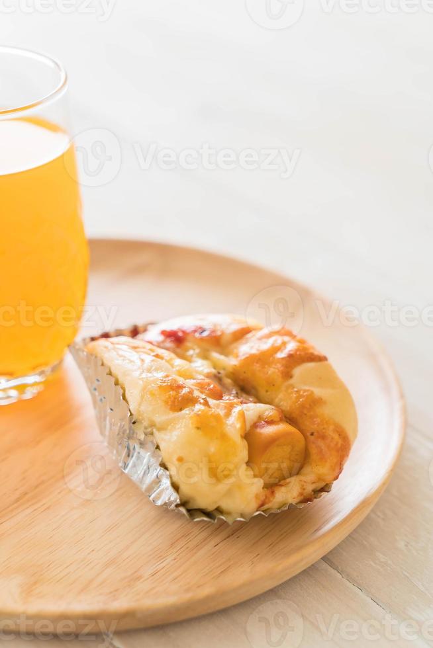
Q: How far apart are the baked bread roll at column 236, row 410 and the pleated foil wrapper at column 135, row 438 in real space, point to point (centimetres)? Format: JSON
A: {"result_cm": 3.3}
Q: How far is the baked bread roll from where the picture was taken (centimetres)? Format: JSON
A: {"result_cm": 38.1}
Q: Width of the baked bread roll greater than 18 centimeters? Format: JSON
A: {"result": false}
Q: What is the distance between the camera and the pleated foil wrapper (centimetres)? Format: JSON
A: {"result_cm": 38.7}
